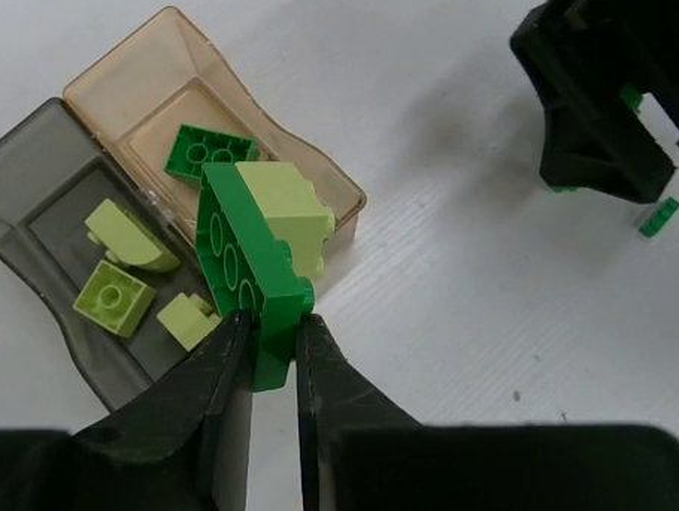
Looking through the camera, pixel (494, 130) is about 0.367 m away.
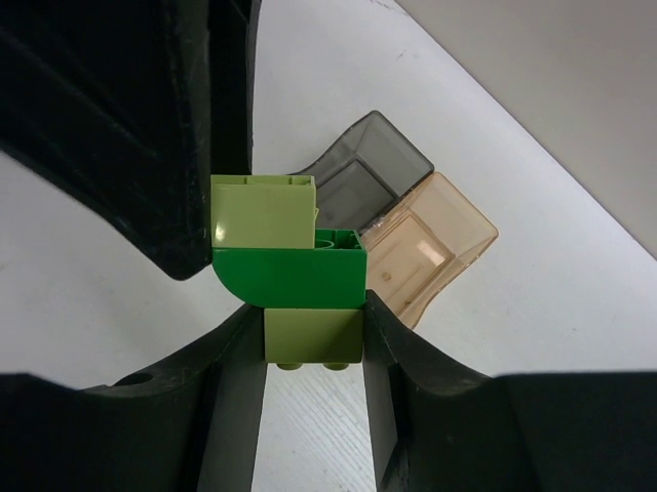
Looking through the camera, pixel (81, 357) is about 0.303 m away.
